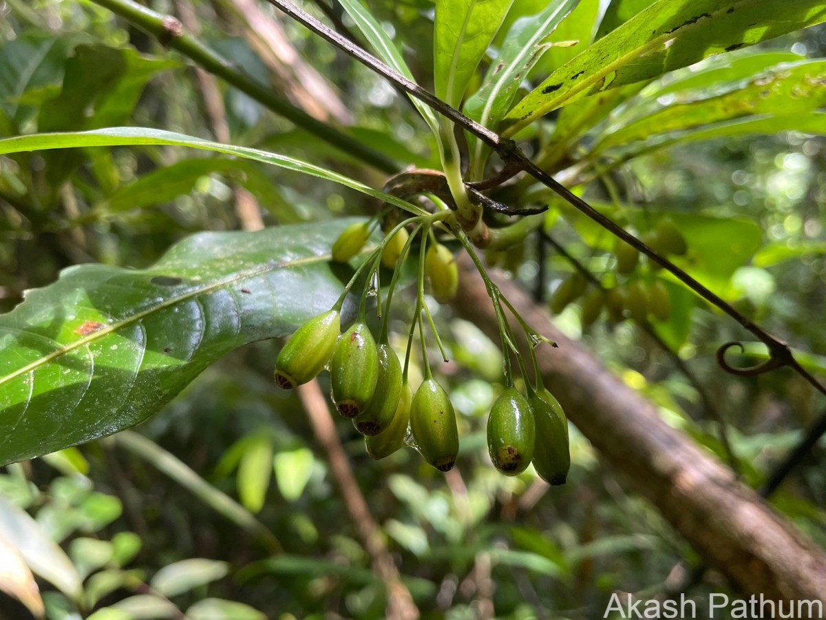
A gripper closing on the green fruit with brown tip located at (354, 370) needs an opening of about 8 mm.
Relative to the camera, the slender green stalk located at (195, 485) sits at a depth of 289 mm.
When the cluster of green berries located at (392, 391) and the curled tendril located at (750, 369) are compared by camera distance, the farther is the curled tendril.
From one end to the other, the green fruit with brown tip located at (354, 370) is roughly 17 mm.
Lengthwise, the curled tendril located at (750, 369) comes in at around 15 mm.
